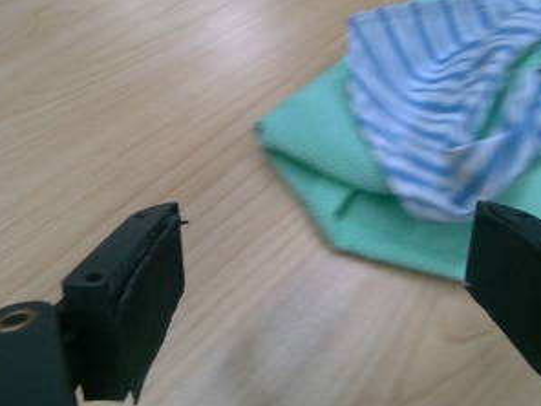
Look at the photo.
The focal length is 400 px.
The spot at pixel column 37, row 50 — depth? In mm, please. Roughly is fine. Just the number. 236
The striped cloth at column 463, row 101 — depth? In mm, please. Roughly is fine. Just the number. 169
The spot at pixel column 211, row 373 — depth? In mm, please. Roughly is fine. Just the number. 134
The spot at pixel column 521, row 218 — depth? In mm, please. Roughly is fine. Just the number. 84
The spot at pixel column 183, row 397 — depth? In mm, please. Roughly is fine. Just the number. 131
